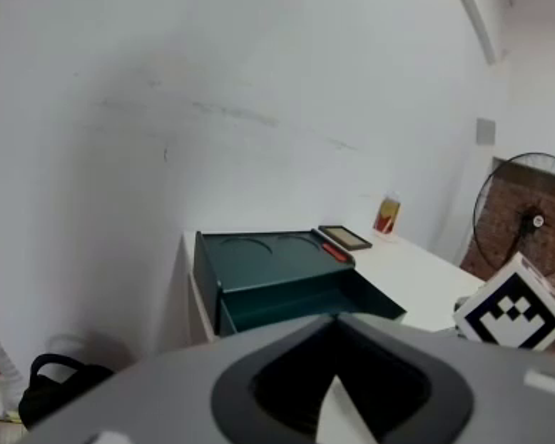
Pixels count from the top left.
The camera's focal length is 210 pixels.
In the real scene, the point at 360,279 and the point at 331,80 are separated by 51.5 cm, point to point.
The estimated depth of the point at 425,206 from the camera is 103.6 cm.
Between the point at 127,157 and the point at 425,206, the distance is 130.8 cm.
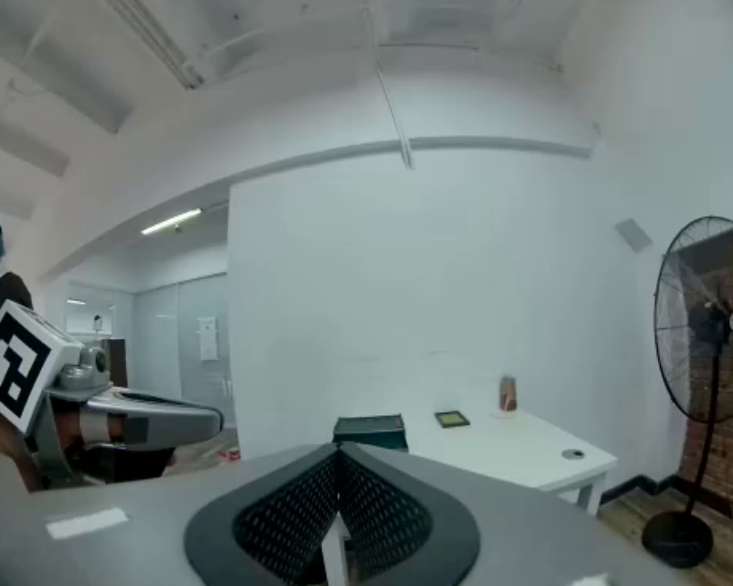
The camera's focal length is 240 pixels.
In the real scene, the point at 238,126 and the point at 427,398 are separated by 196.2 cm, point to point.
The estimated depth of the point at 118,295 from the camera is 333.1 cm.
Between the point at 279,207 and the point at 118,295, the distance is 481.4 cm.
